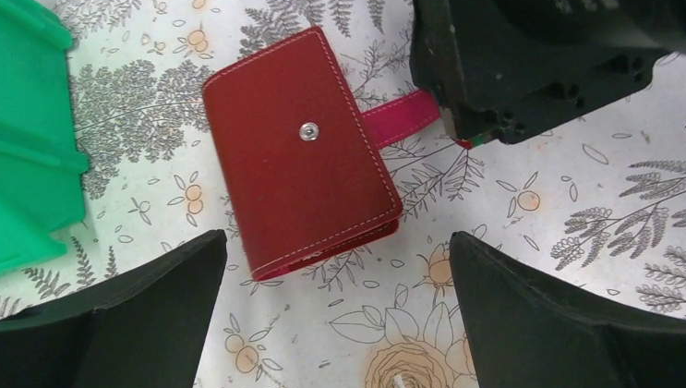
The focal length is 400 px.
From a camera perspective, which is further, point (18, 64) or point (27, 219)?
point (18, 64)

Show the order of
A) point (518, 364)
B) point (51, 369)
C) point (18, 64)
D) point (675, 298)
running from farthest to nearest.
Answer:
point (18, 64)
point (675, 298)
point (518, 364)
point (51, 369)

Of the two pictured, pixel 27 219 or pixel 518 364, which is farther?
pixel 27 219

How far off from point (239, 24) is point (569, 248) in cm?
21.1

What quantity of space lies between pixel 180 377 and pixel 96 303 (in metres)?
0.040

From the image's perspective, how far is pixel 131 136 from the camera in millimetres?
236

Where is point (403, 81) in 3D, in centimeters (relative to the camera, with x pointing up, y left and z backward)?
(5.7, -3.1, -20.1)

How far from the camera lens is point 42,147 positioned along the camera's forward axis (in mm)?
206

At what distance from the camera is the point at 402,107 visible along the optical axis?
0.191m

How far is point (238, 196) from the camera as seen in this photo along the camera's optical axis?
0.187 m

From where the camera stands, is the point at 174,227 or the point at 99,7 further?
the point at 99,7

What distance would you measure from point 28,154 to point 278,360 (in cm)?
15.9

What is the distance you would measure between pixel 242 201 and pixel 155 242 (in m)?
0.069

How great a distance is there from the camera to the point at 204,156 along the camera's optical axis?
0.725 feet

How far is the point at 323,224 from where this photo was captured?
0.173 m

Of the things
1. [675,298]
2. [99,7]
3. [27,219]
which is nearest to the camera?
[675,298]

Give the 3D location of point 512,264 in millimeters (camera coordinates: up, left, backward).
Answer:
(-19, -47, -108)

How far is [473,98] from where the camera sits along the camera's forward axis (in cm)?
9.4

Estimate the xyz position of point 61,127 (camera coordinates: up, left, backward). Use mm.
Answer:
(39, 168, -234)

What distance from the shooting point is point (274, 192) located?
0.183 metres

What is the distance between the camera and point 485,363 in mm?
115

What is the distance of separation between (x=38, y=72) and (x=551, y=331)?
0.937 feet

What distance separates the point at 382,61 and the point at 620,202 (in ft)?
0.420
